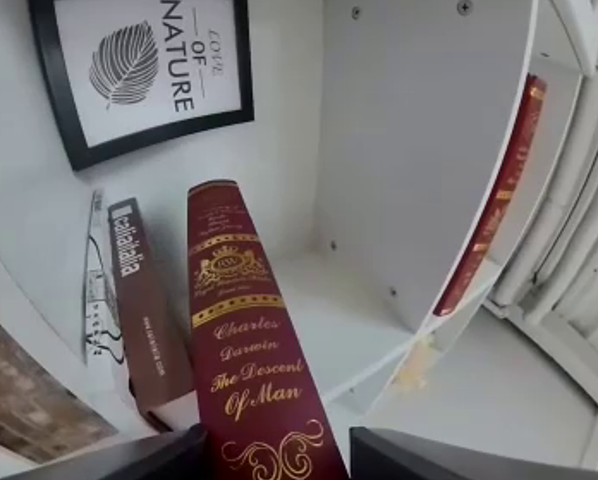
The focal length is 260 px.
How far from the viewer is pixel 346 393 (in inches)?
19.99

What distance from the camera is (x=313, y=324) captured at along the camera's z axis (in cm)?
33.0

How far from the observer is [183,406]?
96 mm

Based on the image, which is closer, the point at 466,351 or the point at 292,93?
the point at 292,93

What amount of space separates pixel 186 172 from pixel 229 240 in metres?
0.208

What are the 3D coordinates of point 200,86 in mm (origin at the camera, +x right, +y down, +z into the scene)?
(-94, -156, 241)

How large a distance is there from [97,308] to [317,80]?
0.367 meters

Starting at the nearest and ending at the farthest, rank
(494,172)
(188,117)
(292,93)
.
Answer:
(494,172) → (188,117) → (292,93)

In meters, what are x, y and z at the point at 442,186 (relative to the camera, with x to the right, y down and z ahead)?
(0.141, -0.057, 0.249)

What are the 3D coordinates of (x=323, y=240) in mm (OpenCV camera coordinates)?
(42, -1, 445)

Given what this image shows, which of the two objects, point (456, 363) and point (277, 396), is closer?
point (277, 396)

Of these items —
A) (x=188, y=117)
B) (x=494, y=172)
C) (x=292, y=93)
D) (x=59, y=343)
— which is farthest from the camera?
(x=292, y=93)

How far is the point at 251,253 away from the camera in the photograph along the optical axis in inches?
4.94

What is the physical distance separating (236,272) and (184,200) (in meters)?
0.230

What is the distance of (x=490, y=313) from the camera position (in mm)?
1217

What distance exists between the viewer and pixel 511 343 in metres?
1.055

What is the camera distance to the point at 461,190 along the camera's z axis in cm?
23.2

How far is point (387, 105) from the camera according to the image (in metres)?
0.278

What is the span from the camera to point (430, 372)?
903 millimetres

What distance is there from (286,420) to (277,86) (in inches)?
13.84

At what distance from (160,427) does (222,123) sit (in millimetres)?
284

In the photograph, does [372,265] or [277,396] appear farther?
[372,265]

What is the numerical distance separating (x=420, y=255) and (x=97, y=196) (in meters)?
0.348
